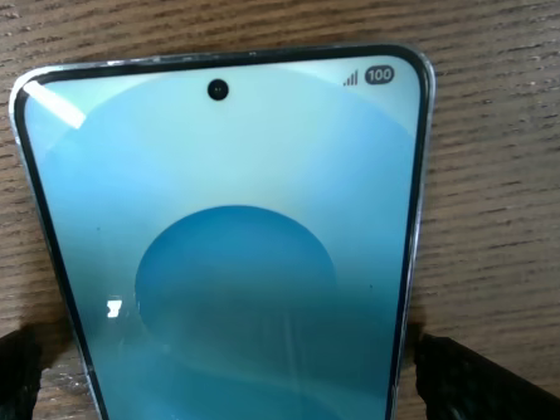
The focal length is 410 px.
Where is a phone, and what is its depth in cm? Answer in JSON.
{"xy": [224, 166], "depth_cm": 7.7}
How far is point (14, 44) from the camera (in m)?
0.073
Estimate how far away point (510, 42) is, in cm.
7.6
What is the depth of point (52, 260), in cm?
8.6
